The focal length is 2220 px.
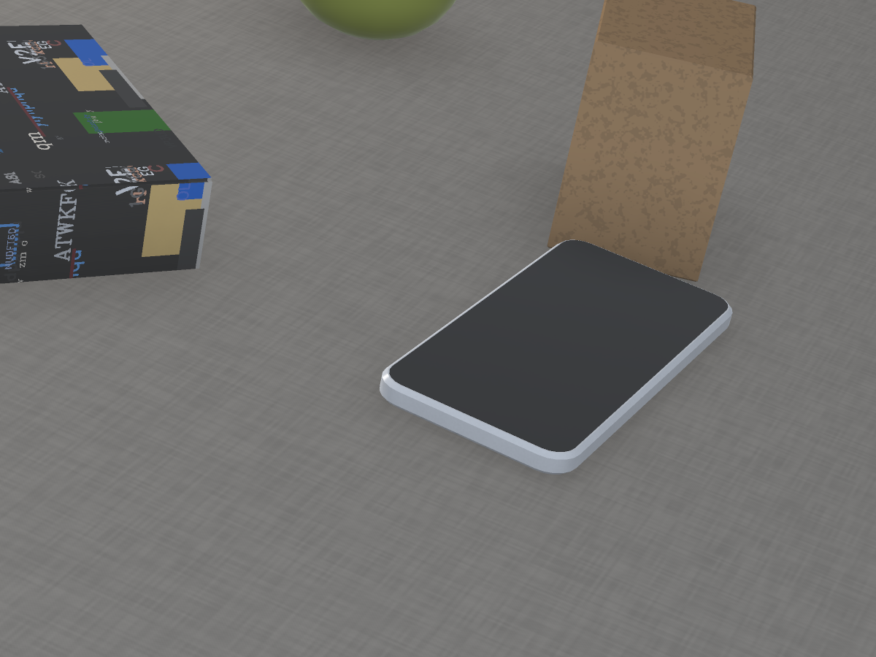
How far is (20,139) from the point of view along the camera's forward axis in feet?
2.436

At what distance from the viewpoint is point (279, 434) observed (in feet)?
2.219

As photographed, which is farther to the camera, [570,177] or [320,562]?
[570,177]

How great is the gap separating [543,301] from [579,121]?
74 millimetres

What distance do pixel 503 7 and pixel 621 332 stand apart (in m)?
0.319

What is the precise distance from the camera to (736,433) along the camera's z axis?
2.390 ft

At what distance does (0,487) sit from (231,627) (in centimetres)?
8.5

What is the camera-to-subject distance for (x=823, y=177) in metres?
0.931

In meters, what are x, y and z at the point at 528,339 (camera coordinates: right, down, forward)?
(0.030, 0.004, 0.741)

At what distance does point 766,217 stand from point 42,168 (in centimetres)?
30.4

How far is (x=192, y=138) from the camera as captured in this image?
0.849m

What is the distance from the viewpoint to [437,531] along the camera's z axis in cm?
64.7

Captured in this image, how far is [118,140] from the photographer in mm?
755

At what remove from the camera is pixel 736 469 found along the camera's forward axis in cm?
70.9

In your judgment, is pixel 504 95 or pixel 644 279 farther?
pixel 504 95

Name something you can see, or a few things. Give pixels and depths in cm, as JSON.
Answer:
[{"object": "phone", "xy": [557, 355], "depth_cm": 73.5}]

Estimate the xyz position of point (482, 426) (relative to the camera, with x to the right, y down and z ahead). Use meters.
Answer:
(0.014, 0.031, 0.689)

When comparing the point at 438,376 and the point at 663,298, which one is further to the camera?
the point at 663,298
